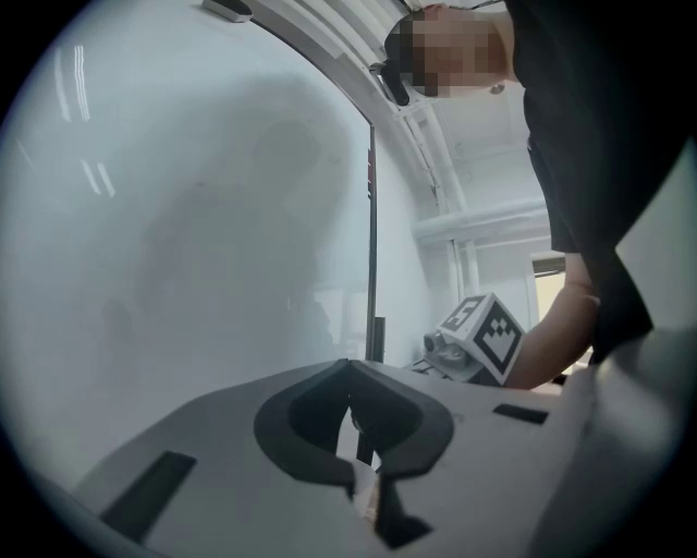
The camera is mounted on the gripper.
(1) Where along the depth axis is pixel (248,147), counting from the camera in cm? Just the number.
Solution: 14
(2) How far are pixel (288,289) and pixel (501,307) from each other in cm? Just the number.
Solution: 22
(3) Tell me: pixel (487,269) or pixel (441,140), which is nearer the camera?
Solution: pixel (441,140)
